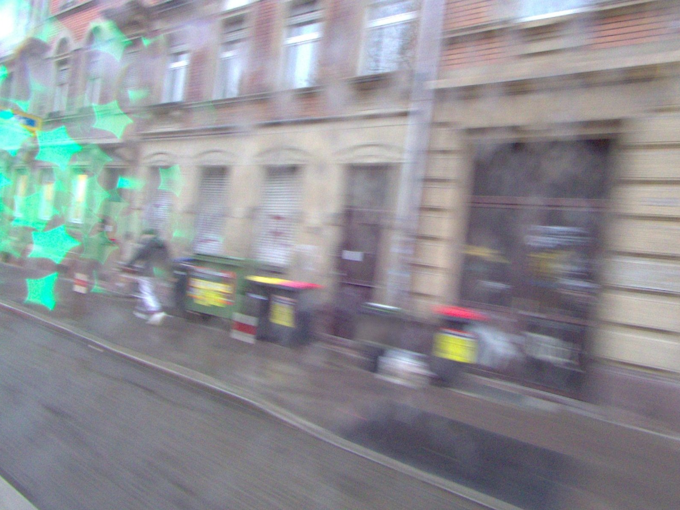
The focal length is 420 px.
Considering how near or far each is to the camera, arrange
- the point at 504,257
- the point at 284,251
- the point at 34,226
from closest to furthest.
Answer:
the point at 504,257 → the point at 284,251 → the point at 34,226

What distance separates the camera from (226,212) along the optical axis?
29.5 ft

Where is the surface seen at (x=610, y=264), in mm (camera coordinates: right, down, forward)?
(3636, 129, 5435)

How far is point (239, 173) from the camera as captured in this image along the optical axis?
9.02 m

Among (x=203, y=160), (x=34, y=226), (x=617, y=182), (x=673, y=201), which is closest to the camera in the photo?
(x=673, y=201)

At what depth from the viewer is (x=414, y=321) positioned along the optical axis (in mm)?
6498

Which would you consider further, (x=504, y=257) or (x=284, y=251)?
(x=284, y=251)

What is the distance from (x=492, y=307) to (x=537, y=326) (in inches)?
26.8

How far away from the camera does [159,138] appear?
35.1 feet

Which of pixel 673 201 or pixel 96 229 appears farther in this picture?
pixel 96 229

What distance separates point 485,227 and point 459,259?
63 centimetres

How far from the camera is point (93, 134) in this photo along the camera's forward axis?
12344 mm

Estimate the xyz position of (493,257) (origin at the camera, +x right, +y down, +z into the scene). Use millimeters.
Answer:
(2349, 34, 6310)

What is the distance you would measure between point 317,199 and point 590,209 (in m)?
4.45

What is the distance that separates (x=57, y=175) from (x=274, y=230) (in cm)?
725

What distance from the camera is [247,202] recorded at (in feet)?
29.0

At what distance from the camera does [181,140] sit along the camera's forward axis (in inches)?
403

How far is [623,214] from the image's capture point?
5.20 meters

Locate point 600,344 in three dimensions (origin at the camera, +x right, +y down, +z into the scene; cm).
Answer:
(348, 115, 539)

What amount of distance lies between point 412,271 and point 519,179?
210 cm

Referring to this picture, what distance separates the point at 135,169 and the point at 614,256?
35.5 ft

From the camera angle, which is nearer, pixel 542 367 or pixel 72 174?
pixel 542 367

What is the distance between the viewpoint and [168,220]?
10218 millimetres
